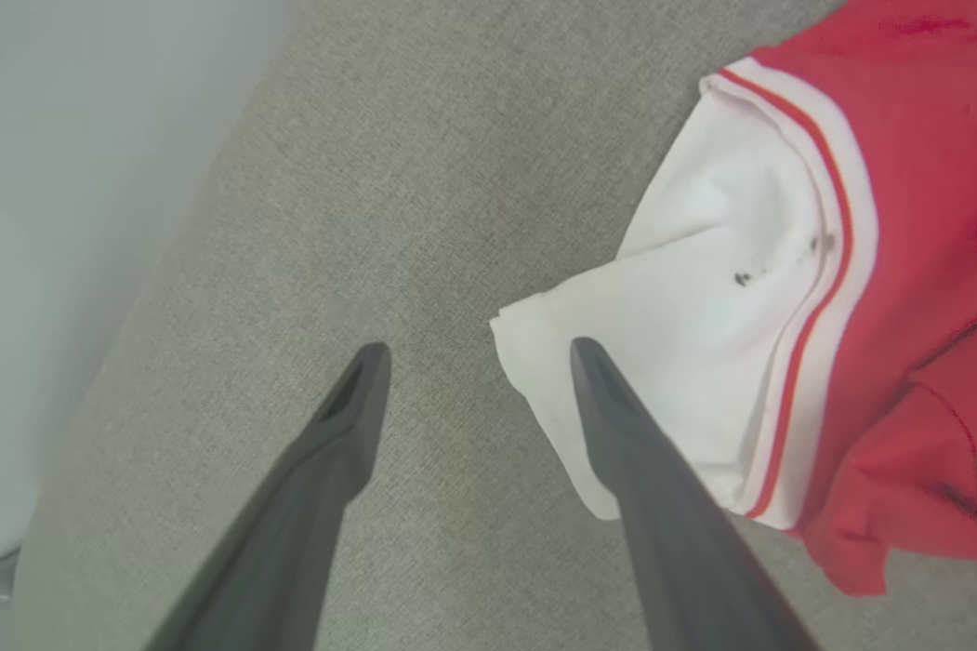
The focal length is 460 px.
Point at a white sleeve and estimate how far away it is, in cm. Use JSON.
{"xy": [685, 308], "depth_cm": 15.1}
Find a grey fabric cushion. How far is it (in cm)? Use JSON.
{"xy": [437, 164], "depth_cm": 18.6}
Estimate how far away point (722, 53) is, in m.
0.16
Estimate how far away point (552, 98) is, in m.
0.17
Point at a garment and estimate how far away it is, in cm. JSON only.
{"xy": [929, 99], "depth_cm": 13.0}
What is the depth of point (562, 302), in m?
0.17
